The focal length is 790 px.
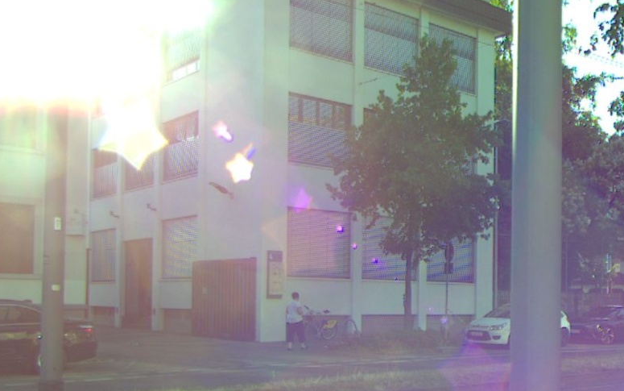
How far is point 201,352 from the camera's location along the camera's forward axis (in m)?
20.0

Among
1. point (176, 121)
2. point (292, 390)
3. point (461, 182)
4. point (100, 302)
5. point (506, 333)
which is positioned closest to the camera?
point (506, 333)

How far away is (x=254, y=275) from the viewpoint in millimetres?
26161

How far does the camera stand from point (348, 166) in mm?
24606

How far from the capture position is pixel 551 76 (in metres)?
3.63

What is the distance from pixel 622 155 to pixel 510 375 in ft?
110

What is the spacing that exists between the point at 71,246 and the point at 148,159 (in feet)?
36.7

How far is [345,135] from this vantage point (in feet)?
81.2

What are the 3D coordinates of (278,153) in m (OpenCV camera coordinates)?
(-1.01, -1.31, 26.92)

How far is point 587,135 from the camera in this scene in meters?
35.6

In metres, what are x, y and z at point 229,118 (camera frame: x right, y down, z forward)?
(-2.75, -2.46, 28.28)

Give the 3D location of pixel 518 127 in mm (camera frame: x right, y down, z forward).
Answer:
(939, -297, 3548)

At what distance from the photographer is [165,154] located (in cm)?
3294

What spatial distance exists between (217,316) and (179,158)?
6855 mm

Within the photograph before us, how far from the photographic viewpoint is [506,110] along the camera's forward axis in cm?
368

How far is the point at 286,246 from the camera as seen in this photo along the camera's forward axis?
27067mm

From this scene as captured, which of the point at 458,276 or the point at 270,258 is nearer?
the point at 270,258

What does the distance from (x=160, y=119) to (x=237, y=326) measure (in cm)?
1025

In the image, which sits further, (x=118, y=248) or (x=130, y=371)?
(x=118, y=248)

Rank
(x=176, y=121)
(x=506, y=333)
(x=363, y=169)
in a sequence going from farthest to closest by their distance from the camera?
(x=176, y=121) → (x=363, y=169) → (x=506, y=333)

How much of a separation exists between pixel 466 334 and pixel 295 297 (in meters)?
5.92

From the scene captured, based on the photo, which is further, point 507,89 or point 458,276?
point 458,276

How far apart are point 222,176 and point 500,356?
2512cm
